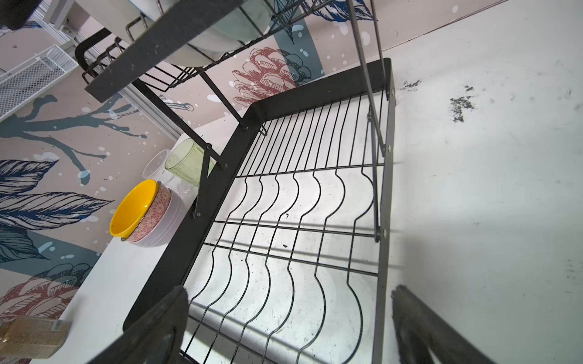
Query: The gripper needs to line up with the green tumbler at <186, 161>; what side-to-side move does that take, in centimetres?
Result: left: 20.5
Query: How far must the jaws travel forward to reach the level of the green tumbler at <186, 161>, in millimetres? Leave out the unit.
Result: 323
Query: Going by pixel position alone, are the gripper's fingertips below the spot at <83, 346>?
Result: no
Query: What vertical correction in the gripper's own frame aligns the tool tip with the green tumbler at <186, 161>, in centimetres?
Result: down: 6.7
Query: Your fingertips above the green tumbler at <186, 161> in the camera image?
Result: no
